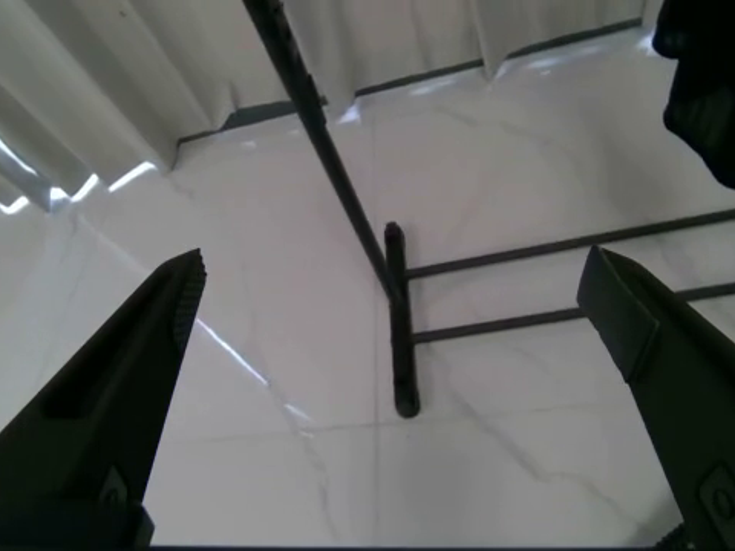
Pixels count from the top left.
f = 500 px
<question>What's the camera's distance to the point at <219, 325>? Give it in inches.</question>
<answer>41.3 inches</answer>
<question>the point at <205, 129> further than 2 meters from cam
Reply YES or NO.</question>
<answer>NO</answer>
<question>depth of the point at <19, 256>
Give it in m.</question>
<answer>1.368 meters</answer>
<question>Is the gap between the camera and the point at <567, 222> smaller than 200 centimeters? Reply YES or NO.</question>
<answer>YES</answer>
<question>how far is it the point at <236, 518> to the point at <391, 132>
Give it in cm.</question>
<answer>91.7 centimeters</answer>
